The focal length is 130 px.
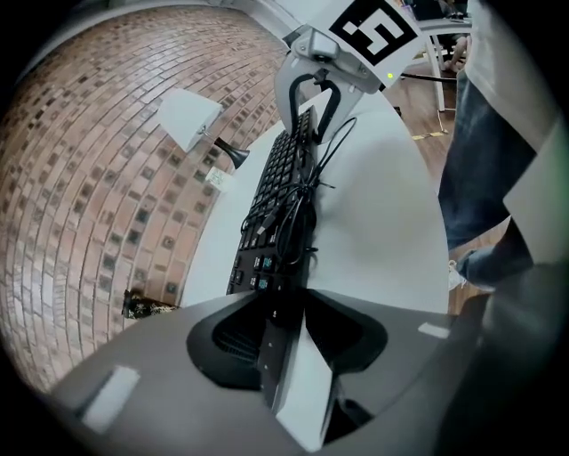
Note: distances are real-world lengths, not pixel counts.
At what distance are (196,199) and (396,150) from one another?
0.59 meters

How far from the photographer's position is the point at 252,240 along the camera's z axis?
0.15 metres

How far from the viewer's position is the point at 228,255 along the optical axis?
0.816 feet

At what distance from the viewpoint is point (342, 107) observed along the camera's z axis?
0.13m

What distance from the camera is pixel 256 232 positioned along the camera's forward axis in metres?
0.15

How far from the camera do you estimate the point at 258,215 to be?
0.16 m

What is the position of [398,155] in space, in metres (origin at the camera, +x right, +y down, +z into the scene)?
(0.109, -0.067, 0.096)

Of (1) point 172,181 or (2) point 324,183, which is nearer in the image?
(2) point 324,183

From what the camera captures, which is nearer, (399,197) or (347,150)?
(399,197)

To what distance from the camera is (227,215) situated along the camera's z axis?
0.34 metres

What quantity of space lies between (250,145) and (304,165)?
529mm

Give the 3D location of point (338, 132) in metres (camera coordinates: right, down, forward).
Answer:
(0.081, -0.140, 0.169)

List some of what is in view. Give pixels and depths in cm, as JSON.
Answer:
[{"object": "keyboard", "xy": [277, 192], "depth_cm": 15.3}]

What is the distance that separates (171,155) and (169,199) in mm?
180

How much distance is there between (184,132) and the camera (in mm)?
315

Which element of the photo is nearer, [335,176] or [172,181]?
[335,176]

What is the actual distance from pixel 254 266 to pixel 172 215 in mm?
466

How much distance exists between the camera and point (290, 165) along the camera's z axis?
0.16 meters
